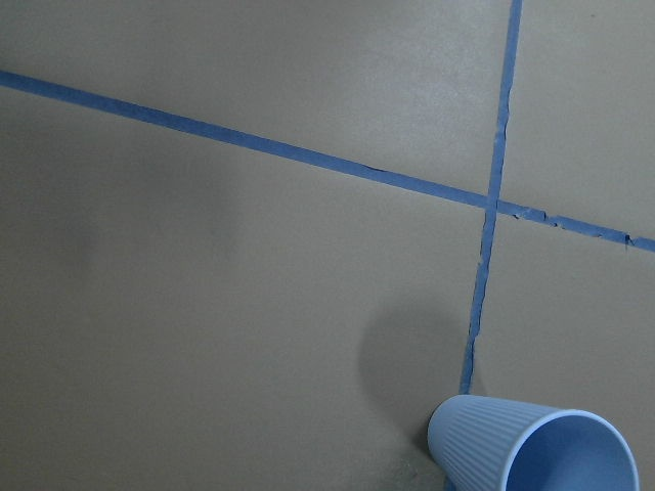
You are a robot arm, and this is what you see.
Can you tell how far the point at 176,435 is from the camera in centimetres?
~30cm

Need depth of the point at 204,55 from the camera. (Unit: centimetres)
~32cm

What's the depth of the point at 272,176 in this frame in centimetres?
~33cm

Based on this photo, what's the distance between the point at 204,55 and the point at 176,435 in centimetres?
~25cm

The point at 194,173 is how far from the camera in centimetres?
~32cm

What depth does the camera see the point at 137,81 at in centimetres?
~31cm

